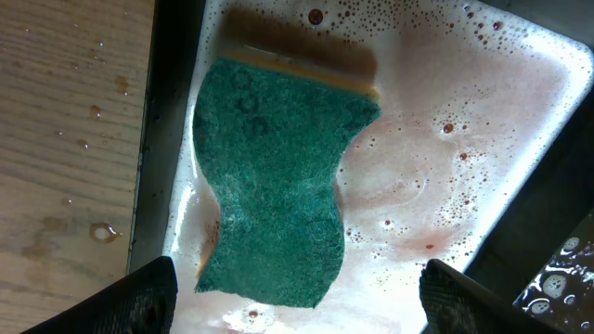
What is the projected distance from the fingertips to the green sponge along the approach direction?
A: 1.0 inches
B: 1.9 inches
B
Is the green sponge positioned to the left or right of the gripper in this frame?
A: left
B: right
A
